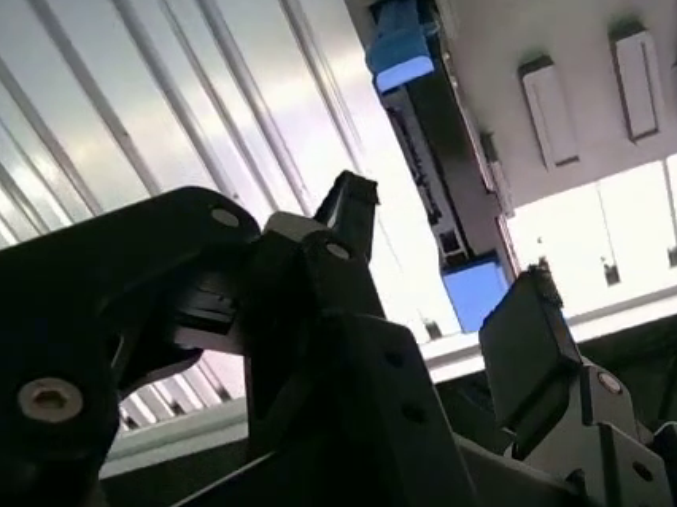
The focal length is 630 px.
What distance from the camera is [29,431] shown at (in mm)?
62

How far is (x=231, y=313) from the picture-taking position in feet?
0.352

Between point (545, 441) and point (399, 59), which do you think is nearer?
point (545, 441)

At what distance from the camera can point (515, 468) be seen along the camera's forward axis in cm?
8.5

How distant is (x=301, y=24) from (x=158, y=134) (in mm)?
103

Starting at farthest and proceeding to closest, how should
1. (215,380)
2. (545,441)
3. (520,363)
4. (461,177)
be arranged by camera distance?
(215,380), (461,177), (520,363), (545,441)

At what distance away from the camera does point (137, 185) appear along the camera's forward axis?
0.386 metres

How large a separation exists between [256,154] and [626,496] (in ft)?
1.033

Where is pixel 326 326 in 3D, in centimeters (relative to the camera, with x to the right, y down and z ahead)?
(-0.2, 1.1, 9.2)

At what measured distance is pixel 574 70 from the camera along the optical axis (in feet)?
1.043

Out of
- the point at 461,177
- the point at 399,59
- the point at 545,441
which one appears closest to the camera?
the point at 545,441

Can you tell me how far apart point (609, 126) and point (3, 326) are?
1.067ft

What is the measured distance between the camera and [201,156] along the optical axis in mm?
373

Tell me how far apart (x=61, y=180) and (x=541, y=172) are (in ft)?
0.911

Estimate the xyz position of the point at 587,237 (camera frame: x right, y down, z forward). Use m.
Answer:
(0.152, -0.010, 0.374)

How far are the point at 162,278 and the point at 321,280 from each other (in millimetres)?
25

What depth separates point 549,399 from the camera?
119mm

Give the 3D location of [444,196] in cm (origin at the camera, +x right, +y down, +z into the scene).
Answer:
(3.4, -1.8, 20.2)

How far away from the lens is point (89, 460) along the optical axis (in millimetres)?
64

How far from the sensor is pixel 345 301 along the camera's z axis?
0.100 metres

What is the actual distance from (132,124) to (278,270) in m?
0.289

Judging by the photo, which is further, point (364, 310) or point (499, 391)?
point (499, 391)

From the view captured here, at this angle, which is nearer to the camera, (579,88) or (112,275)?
(112,275)
